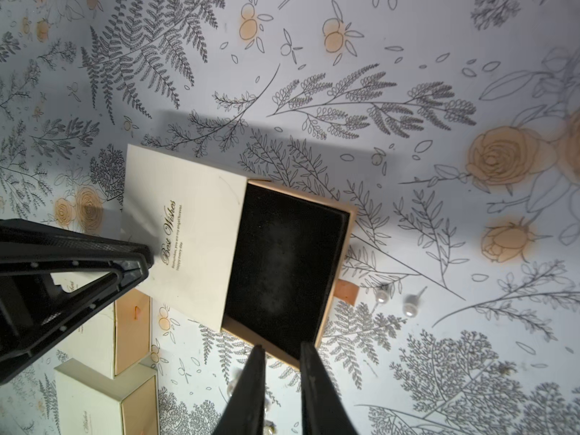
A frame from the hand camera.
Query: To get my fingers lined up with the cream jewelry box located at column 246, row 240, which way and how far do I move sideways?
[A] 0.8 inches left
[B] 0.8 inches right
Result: A
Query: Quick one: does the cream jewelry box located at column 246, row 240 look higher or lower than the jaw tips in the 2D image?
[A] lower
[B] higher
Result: B
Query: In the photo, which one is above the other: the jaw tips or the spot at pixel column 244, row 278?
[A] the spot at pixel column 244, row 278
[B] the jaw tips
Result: A
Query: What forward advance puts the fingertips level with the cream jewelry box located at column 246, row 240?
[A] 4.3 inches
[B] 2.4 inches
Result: B
